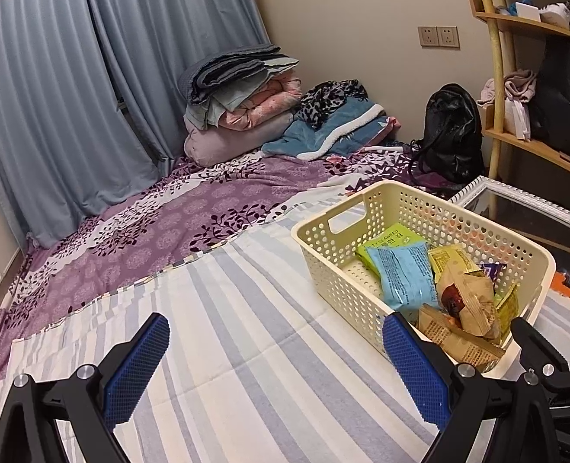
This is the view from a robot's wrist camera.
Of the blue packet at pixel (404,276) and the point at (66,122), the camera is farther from the point at (66,122).
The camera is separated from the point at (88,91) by 947 millimetres.
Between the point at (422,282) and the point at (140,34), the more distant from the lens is the point at (140,34).
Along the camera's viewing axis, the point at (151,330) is 89 millimetres out.
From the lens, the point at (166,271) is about 655 millimetres away.
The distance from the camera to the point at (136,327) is 408 millimetres.
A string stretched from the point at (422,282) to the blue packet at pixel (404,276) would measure 22 millimetres.
